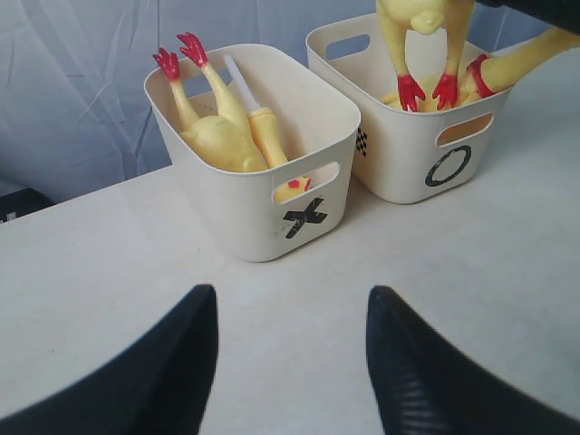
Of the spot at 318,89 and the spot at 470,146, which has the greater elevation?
The spot at 318,89.

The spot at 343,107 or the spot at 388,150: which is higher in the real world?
The spot at 343,107.

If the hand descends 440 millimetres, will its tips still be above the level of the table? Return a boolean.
False.

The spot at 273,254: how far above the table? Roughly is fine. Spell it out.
Sixteen millimetres.

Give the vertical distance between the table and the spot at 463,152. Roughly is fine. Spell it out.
Seventy millimetres.

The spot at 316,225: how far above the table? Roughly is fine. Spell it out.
Thirty-two millimetres.

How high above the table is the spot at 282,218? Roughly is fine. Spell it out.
Seventy-three millimetres.

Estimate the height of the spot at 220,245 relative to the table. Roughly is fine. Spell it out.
Zero millimetres.

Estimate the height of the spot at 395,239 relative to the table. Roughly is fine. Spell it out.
Zero millimetres.

